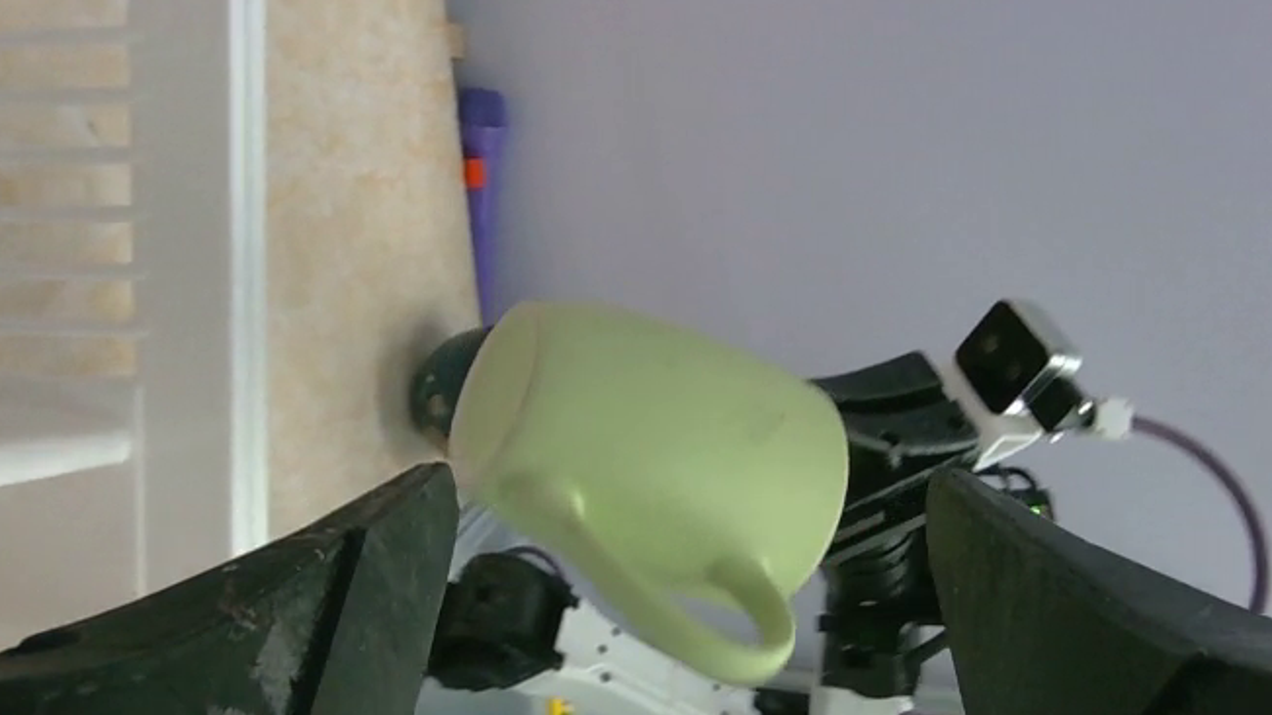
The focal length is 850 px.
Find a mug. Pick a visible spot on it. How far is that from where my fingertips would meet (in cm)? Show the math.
Where the fingertips would meet: pixel (684, 488), depth ≈ 14.9 cm
Mug: pixel (649, 448), depth ≈ 23.7 cm
Forward = object depth - fingertip depth = 23.7 - 14.9 = 8.8 cm
Right of the fingertips ≈ -1.0 cm
Down from the fingertips ≈ 0.0 cm
Straight-line distance = √(forward² + right² + down²) = √(8.8² + (-1.0)² + 0.0²) = 8.9 cm
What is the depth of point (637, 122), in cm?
77.3
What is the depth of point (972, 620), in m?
0.123
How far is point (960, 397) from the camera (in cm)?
38.0
